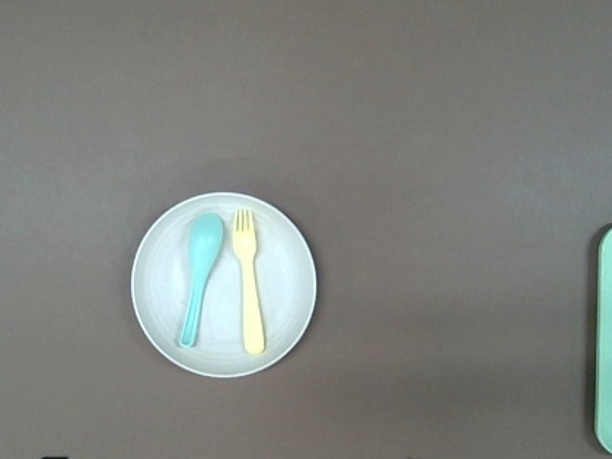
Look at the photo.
Estimate how far from the lens the plate at column 292, row 284 is. I need it in inches. Round it. Leave out the unit.
25

Estimate how far from the lens pixel column 210, row 424 is. I need it in inches. Round it. Leave out the unit.
24

Estimate how far from the lens the fork at column 251, row 284 is. I need it in inches. Round it. Leave out the unit.
24

Estimate how far from the lens pixel column 3, row 163 is. I need it in inches. Round it. Leave out the unit.
24

Estimate how far from the lens pixel column 290, row 9 is. I need it in inches. Round it. Leave out the unit.
25

Estimate how far from the lens pixel column 69, row 357 is. I need it in inches. Round it. Leave out the unit.
24

Give me the range from the camera to pixel column 263, row 111. I need it in inches. Round it. Leave out the unit.
25

what is distance of pixel column 123, row 152 to the camera
I need it in inches. Round it. Leave out the unit.
25

